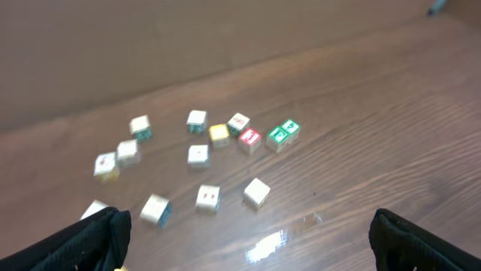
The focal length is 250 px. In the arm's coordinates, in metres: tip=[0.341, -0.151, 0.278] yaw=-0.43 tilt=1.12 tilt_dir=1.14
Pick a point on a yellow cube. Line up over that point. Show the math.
Yellow cube: pixel (218, 130)
Going straight down, the gripper lands: below the picture
Offset right in the picture ≈ -0.041 m
Offset up in the picture ≈ 0.252 m
Picture right, in the arm's axes = (cos(yaw), sin(yaw)) = (cos(-0.43), sin(-0.43)) = (0.909, -0.417)
Picture up, in the arm's axes = (-sin(yaw), cos(yaw)) = (0.417, 0.909)
Move = offset right × picture right + offset up × picture up = -0.041 × (0.909, -0.417) + 0.252 × (0.417, 0.909) = (0.068, 0.246) m
Goal = tip + move = (0.341, -0.151) + (0.068, 0.246) = (0.409, 0.095) m
Length of the move = √(0.068² + 0.246²) = 0.255 m
Lined up before moving (within 0.02 m)? 0.255 ≥ 0.02, so no
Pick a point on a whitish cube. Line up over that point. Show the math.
Whitish cube: pixel (155, 213)
Going straight down, the gripper lands: below the picture
Offset right in the picture ≈ -0.123 m
Offset up in the picture ≈ 0.098 m
Picture right, in the arm's axes = (cos(yaw), sin(yaw)) = (cos(-0.43), sin(-0.43)) = (0.909, -0.417)
Picture up, in the arm's axes = (-sin(yaw), cos(yaw)) = (0.417, 0.909)
Move = offset right × picture right + offset up × picture up = -0.123 × (0.909, -0.417) + 0.098 × (0.417, 0.909) = (-0.071, 0.140) m
Goal = tip + move = (0.341, -0.151) + (-0.071, 0.140) = (0.270, -0.011) m
Length of the move = √((-0.071)² + 0.140²) = 0.157 m
Lined up before moving (within 0.02 m)? 0.157 ≥ 0.02, so no
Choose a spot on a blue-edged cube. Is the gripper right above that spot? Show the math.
Blue-edged cube: pixel (140, 131)
Going straight down, the gripper lands: below the picture
Offset right in the picture ≈ -0.185 m
Offset up in the picture ≈ 0.253 m
Picture right, in the arm's axes = (cos(yaw), sin(yaw)) = (cos(-0.43), sin(-0.43)) = (0.909, -0.417)
Picture up, in the arm's axes = (-sin(yaw), cos(yaw)) = (0.417, 0.909)
Move = offset right × picture right + offset up × picture up = -0.185 × (0.909, -0.417) + 0.253 × (0.417, 0.909) = (-0.063, 0.307) m
Goal = tip + move = (0.341, -0.151) + (-0.063, 0.307) = (0.278, 0.156) m
Length of the move = √((-0.063)² + 0.307²) = 0.313 m
Lined up (within 0.02 m)? 0.313 ≥ 0.02, so no
